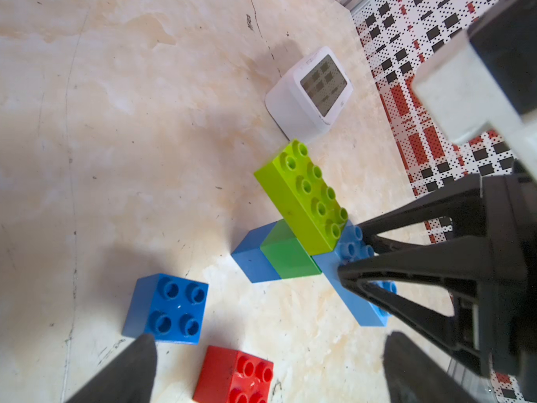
Input: To find the blue square brick at (168, 304) in a copy of this photo rotated 180 degrees, should you look on the right or left?
A: right
B: left
Output: A
Input: If the photo were read like a map with north at the top, which of the white clock or the blue square brick at (168, 304) would be further south?
A: the blue square brick
B: the white clock
Output: A
Input: Which would a lidar pulse from the camera bounce back from sooner: the white clock or the blue square brick at (168, 304)?
A: the white clock
B: the blue square brick
Output: B
Input: Reading across the image the way English is read, which one comes later, the blue square brick at (168, 304) or the white clock?
A: the blue square brick
B: the white clock
Output: B
Input: Suppose the picture is drawn on a screen starting at its bottom row. Which shows up first, the blue square brick at (168, 304) or the white clock?
A: the blue square brick
B: the white clock
Output: A
